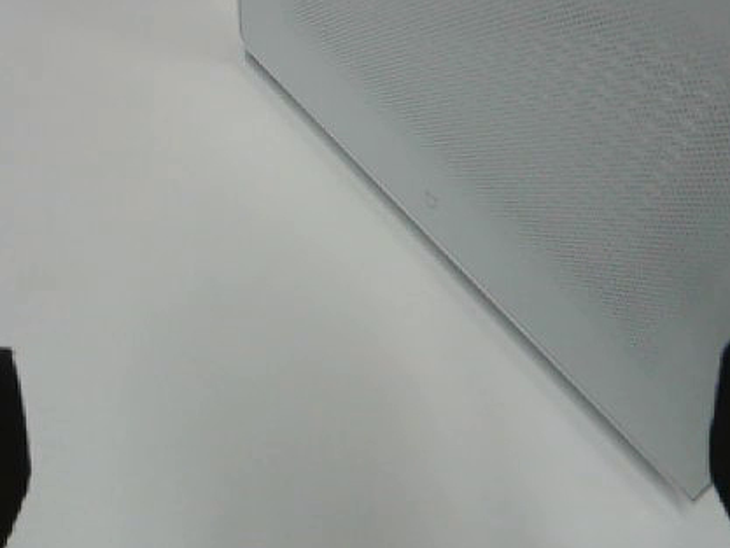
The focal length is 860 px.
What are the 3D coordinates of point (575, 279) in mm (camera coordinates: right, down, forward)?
(87, 2, 361)

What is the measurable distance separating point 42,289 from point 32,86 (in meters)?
0.139

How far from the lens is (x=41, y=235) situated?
43.8 cm

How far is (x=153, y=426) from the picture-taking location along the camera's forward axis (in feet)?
1.276

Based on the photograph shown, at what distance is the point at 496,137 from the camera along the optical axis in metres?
0.354

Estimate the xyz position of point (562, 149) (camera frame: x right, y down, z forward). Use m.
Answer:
(0.075, -0.047, 0.324)

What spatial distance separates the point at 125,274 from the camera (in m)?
0.430

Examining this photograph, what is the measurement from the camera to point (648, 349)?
0.345 meters

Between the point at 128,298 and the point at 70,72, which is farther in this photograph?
the point at 70,72

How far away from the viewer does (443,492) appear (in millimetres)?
383

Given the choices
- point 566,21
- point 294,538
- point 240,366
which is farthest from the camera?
point 240,366

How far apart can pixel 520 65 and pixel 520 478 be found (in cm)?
18.1

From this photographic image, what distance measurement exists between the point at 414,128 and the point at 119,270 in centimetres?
16.1

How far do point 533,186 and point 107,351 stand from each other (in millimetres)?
208

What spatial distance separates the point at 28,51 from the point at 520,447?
1.173 feet

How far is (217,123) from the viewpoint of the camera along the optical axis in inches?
19.16

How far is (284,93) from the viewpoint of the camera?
0.503m

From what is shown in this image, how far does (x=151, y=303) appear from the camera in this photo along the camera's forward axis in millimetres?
422

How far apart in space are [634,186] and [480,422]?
0.144 metres

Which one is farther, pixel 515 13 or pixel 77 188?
pixel 77 188

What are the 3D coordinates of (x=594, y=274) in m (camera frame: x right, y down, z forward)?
(0.092, 0.000, 0.348)

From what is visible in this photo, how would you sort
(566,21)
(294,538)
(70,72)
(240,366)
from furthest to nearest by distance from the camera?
(70,72) → (240,366) → (294,538) → (566,21)

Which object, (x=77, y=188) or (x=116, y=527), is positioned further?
(x=77, y=188)
